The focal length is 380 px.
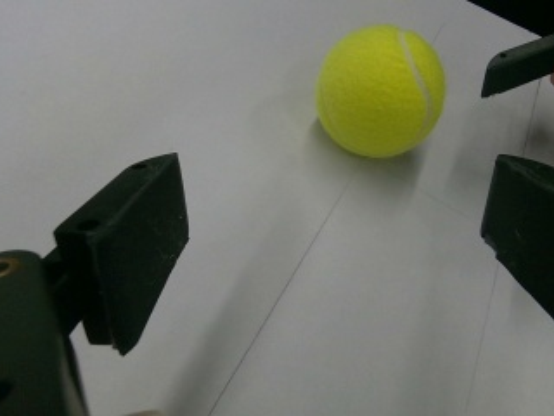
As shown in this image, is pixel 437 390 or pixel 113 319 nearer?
pixel 113 319

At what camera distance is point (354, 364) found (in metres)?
0.15

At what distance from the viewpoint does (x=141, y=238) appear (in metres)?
0.08

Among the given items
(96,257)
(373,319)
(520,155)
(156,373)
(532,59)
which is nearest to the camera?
(96,257)

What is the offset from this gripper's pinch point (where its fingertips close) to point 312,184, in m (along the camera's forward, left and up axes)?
(0.093, -0.005, 0.008)

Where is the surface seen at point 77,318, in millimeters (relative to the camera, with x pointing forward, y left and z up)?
(75, 38, -21)

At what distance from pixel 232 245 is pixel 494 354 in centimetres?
13.3

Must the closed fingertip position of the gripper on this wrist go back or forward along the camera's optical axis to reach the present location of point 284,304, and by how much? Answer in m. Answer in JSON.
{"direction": "forward", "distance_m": 0.057}

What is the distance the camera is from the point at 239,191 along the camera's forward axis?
0.19 metres

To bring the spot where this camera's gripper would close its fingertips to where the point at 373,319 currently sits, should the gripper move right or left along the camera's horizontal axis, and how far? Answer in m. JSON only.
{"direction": "right", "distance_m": 0.029}

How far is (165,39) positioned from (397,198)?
0.17 metres

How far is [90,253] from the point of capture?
70 mm

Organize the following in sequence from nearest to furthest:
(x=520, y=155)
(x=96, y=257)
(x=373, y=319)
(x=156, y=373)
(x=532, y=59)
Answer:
(x=96, y=257) < (x=156, y=373) < (x=373, y=319) < (x=532, y=59) < (x=520, y=155)

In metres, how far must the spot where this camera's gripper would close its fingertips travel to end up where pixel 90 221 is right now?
0.06

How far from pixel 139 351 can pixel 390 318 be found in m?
0.11

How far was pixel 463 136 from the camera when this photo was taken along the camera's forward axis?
0.24 metres

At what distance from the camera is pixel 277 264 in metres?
0.17

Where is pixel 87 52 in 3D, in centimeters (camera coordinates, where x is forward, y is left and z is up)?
(22.0, 10.6, 8.7)

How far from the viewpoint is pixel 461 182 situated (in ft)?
0.73

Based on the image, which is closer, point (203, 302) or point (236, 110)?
point (203, 302)

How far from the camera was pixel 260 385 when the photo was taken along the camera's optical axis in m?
0.14

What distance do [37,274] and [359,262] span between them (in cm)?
14.0

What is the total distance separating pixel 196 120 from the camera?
20.9 cm

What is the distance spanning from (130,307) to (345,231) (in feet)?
0.42

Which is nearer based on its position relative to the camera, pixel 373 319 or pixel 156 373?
pixel 156 373

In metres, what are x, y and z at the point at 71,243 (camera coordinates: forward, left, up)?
(0.070, 0.036, -0.006)

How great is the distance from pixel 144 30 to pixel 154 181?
7.55 inches
